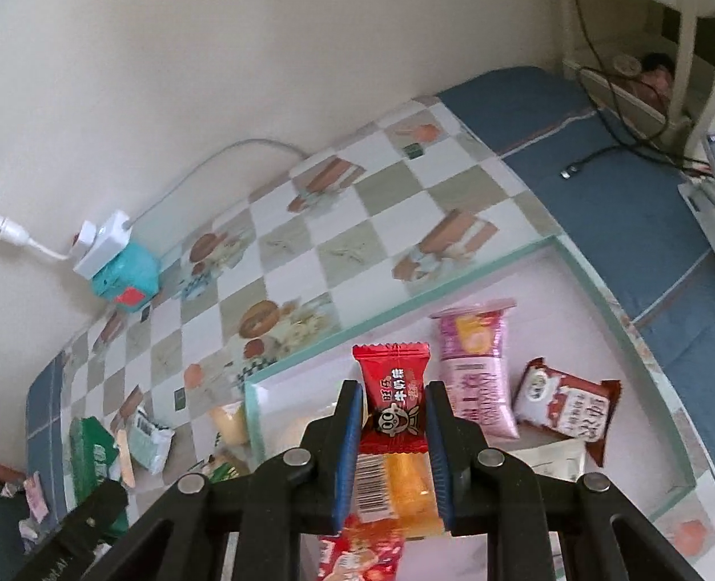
farther from lens, the brown-red packet near (569, 410) or the spot at pixel (578, 141) = the spot at pixel (578, 141)
the pink packet near (474, 370) depth = 218 millimeters
estimated depth of the spot at pixel (232, 374) = 340 millimeters
the tray near (600, 296) depth = 213 millimeters
point-to-point distance the brown-red packet near (569, 410)–the pink packet near (474, 370) = 71 millimeters
